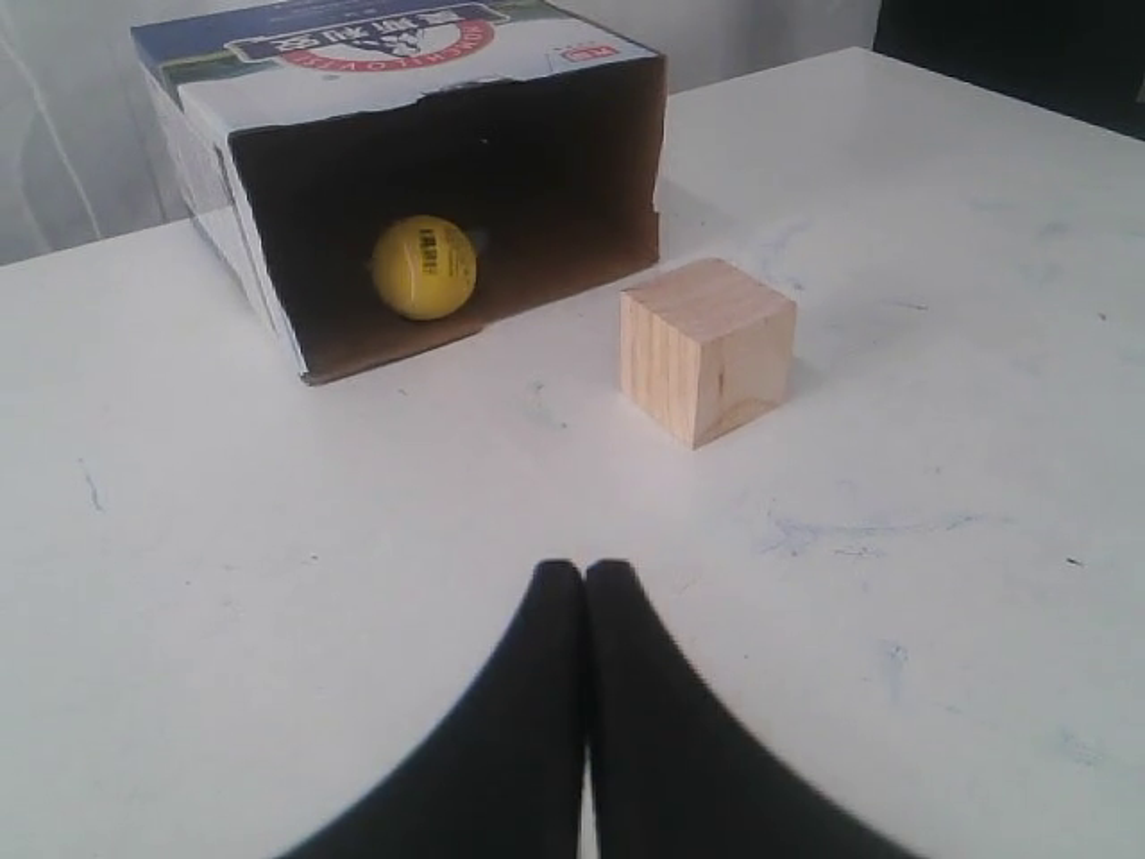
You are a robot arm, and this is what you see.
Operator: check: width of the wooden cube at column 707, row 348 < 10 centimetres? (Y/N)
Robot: Y
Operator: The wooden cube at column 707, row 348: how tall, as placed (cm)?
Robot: roughly 6.2 centimetres
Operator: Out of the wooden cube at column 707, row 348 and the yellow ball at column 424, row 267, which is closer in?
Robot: the wooden cube
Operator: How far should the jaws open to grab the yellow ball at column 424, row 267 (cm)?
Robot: roughly 6.0 centimetres
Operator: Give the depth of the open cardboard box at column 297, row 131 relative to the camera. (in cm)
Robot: roughly 39.7 centimetres
